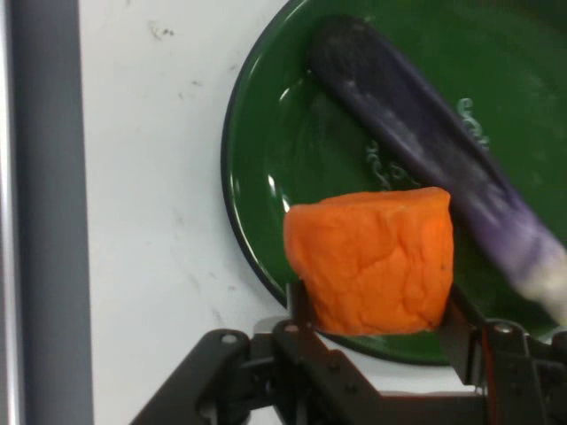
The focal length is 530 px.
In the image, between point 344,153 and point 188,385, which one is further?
point 344,153

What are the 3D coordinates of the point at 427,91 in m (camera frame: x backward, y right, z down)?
(-0.285, 0.076, -0.064)

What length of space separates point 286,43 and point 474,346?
0.706 ft

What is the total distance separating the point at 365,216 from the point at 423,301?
0.031 metres

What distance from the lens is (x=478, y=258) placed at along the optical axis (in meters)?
0.291

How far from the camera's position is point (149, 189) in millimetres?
351

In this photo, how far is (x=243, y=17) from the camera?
341mm

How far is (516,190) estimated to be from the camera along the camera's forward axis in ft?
0.901

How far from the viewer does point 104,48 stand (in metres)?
0.362

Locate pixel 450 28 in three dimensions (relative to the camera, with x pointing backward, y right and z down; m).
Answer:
(-0.303, 0.093, -0.103)

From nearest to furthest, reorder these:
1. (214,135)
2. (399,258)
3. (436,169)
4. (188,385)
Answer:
(188,385)
(399,258)
(436,169)
(214,135)

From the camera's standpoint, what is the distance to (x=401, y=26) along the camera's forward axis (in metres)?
0.307

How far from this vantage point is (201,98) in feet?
1.133

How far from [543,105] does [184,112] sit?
0.212 meters

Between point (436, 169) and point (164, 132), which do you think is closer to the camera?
point (436, 169)

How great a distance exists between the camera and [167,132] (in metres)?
0.350

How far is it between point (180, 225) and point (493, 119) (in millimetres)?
198

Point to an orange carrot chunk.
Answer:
[371,260]
